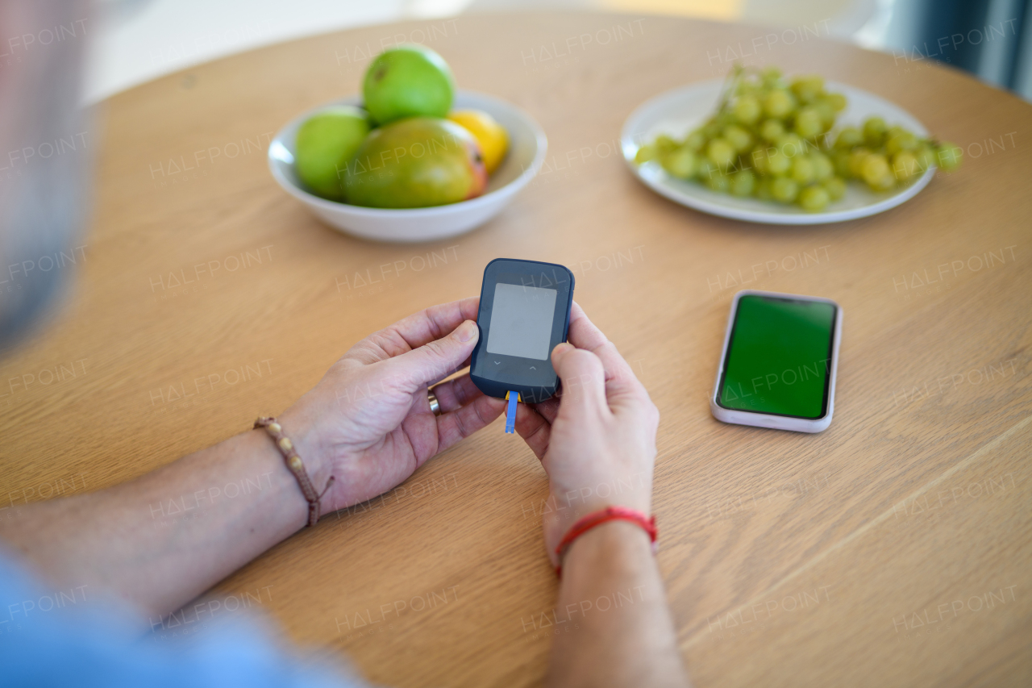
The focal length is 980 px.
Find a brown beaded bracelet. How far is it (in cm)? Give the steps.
Position in the image: (295, 466)
Edges: (266, 418), (318, 522)
Apparent span = √((318 - 266)² + (522 - 418)²) = 116 px
Real span ≈ 6.3 cm
Distance = focal length · real span / apparent span = 980 · 6.3 / 116 = 53.2 cm
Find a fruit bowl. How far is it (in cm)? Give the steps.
Position in the image: (431, 216)
Edges: (289, 193), (541, 164)
Apparent span = √((541 - 289)² + (193 - 164)²) = 254 px
Real span ≈ 18.1 cm
Distance = focal length · real span / apparent span = 980 · 18.1 / 254 = 69.8 cm
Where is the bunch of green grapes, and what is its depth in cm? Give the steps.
Position in the image: (792, 146)
Edges: (644, 146), (960, 155)
Apparent span = √((960 - 644)² + (155 - 146)²) = 316 px
Real span ≈ 23.6 cm
Distance = focal length · real span / apparent span = 980 · 23.6 / 316 = 73.2 cm
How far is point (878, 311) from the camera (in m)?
0.63
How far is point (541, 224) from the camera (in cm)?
72.6
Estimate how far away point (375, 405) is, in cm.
54.5
